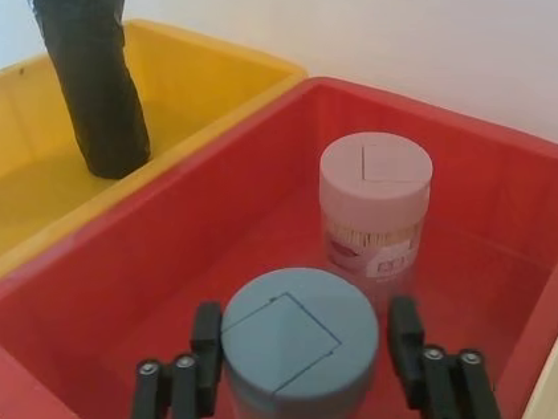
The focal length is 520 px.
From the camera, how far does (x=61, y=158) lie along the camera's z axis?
1.220ft

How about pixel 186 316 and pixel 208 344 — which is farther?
pixel 186 316

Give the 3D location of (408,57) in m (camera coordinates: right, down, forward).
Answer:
(0.088, -0.103, 0.351)

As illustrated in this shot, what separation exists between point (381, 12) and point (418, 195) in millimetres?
183

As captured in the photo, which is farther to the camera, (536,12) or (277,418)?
(536,12)

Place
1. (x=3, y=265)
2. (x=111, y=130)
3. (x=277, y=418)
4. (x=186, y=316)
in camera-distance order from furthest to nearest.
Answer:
(x=111, y=130) → (x=186, y=316) → (x=3, y=265) → (x=277, y=418)

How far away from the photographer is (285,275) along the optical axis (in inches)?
6.92

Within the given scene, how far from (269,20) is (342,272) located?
0.24 meters

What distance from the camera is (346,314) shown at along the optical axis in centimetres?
16.5

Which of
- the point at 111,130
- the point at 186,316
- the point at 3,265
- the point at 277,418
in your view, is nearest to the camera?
the point at 277,418

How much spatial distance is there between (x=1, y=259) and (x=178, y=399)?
110 mm

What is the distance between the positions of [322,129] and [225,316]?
0.19m

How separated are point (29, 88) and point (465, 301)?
30.8 cm

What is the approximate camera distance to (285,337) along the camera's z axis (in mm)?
160

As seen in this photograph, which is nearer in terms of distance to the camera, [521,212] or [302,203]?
[521,212]

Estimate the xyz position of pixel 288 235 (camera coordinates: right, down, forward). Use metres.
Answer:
(0.006, 0.015, 0.311)

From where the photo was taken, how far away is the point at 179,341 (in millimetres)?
258

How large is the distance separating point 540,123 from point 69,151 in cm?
31.8

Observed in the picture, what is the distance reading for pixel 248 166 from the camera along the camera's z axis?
291 mm

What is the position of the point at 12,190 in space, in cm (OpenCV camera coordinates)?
(-18.0, -1.3, 35.2)

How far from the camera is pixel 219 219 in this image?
0.937 feet

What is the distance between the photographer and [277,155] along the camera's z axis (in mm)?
310

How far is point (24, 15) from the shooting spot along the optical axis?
0.60 meters
